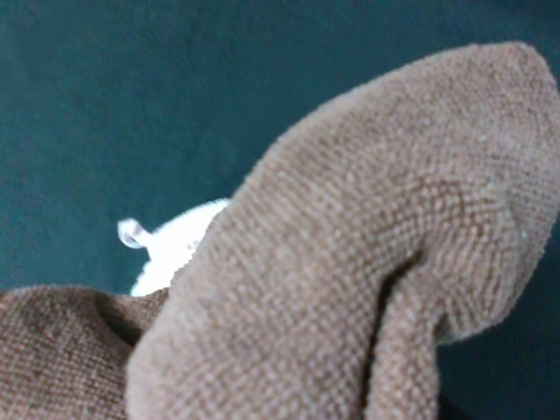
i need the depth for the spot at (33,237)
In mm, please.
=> 333mm
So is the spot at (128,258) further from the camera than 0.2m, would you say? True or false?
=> True
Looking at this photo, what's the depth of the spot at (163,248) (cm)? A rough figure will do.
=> 27cm
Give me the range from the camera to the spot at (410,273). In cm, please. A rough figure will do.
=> 9cm
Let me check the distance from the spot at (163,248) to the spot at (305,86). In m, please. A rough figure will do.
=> 0.13m
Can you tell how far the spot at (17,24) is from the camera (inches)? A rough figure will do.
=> 13in
